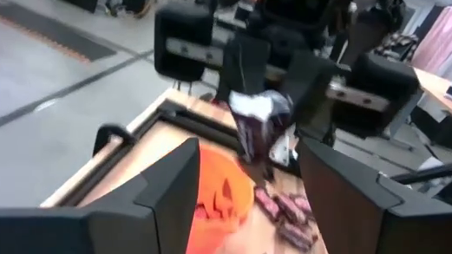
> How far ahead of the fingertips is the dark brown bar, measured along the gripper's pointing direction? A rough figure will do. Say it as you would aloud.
Four centimetres.
